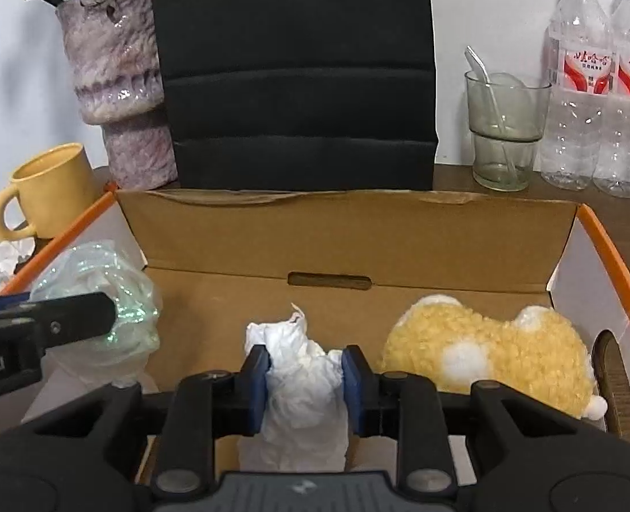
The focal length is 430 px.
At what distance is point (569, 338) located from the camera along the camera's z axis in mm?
164

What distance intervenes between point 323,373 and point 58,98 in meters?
0.670

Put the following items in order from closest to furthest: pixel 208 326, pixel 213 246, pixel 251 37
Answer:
pixel 208 326 < pixel 213 246 < pixel 251 37

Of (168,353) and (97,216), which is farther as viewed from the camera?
(97,216)

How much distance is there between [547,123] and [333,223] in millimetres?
252

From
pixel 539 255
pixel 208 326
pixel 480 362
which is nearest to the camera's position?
pixel 480 362

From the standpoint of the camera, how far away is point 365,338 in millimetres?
255

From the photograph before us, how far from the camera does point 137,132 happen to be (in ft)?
1.424

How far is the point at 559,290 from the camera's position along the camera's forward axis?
243 millimetres

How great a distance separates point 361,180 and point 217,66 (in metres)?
0.168

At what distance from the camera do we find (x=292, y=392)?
0.391ft

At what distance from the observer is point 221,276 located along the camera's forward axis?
0.318m

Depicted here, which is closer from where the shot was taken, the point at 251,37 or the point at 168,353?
the point at 168,353

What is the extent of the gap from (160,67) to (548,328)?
0.384 metres

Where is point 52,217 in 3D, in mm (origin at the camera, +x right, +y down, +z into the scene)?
(-280, -41, 394)

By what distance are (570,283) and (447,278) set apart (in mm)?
84

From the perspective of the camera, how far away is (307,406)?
0.389ft

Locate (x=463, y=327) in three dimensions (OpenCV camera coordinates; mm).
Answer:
(63, 30, 172)

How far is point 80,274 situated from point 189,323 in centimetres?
11.8

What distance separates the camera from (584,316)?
0.201 m

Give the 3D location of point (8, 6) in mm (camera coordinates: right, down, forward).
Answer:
(-511, -418, 481)

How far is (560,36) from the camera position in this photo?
306mm

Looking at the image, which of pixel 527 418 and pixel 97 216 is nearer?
pixel 527 418
